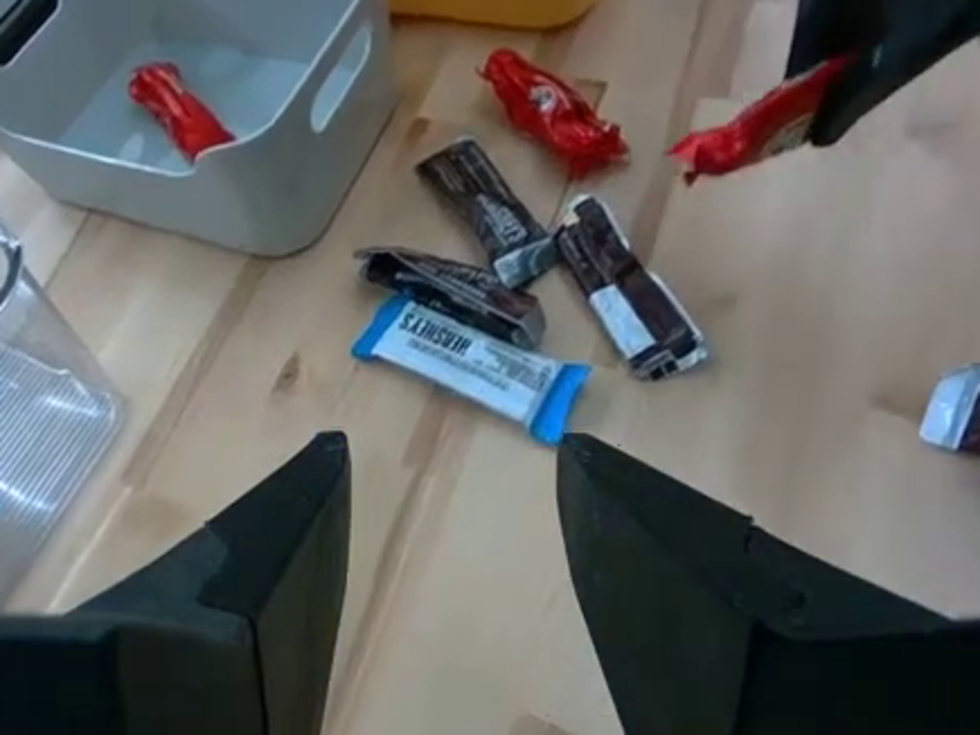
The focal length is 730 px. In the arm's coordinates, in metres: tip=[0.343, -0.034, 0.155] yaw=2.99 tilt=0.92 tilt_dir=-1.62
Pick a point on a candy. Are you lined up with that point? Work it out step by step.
Candy: pixel (753, 125)
Going straight down, the gripper lands at: (485, 650)
Gap right in the image: about 0.103 m
Gap up in the image: about 0.150 m
Image right, in the arm's axes = (cos(yaw), sin(yaw)) = (cos(2.99), sin(2.99)) = (-0.989, 0.151)
Image up, in the arm's axes = (-sin(yaw), cos(yaw)) = (-0.151, -0.989)
Move = gap right * image right + gap up * image up = 0.103 * (-0.989, 0.151) + 0.150 * (-0.151, -0.989) = (-0.125, -0.133) m
New position = tip + move = (0.343, -0.034) + (-0.125, -0.133) = (0.218, -0.167) m
Length of the move = sqrt((-0.125)^2 + (-0.133)^2) = 0.183 m
Lined up (within 0.02 m)? 0.183 >= 0.02, so no
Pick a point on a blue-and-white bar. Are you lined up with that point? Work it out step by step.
Blue-and-white bar: pixel (467, 364)
Going straight down, the gripper lands at: (485, 650)
Gap right in the image: about 0.000 m
Gap up in the image: about 0.103 m
Image right, in the arm's axes = (cos(yaw), sin(yaw)) = (cos(2.99), sin(2.99)) = (-0.989, 0.151)
Image up, in the arm's axes = (-sin(yaw), cos(yaw)) = (-0.151, -0.989)
Move = gap right * image right + gap up * image up = 0.000 * (-0.989, 0.151) + 0.103 * (-0.151, -0.989) = (-0.016, -0.102) m
New position = tip + move = (0.343, -0.034) + (-0.016, -0.102) = (0.327, -0.136) m
Length of the move = sqrt((-0.016)^2 + (-0.102)^2) = 0.103 m
Lined up (within 0.02 m)? 0.103 >= 0.02, so no
